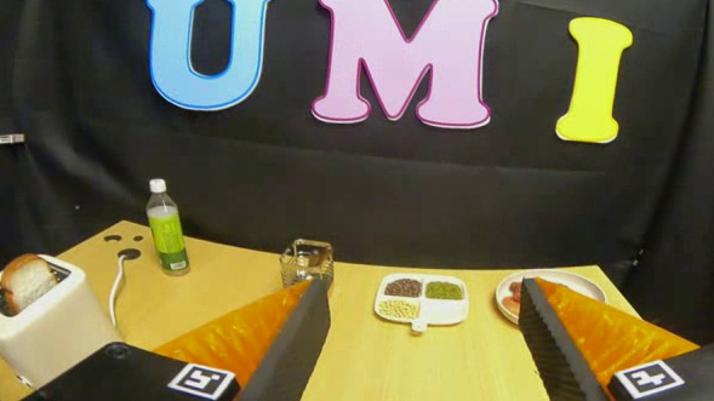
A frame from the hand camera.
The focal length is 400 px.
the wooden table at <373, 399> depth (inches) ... 18
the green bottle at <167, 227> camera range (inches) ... 27
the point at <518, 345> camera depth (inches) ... 21
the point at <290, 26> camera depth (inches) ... 28
